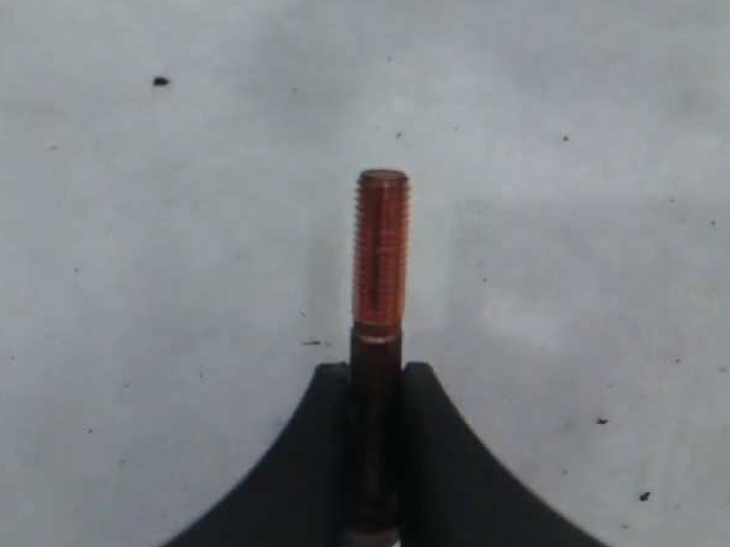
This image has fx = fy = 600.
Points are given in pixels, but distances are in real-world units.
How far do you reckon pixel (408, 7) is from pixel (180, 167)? 7.2 cm
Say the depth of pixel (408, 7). 14.6 cm
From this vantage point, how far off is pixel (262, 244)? 16.7 cm
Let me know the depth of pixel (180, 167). 16.1 cm
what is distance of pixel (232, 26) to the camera 14.9 cm
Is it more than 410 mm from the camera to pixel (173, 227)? nope
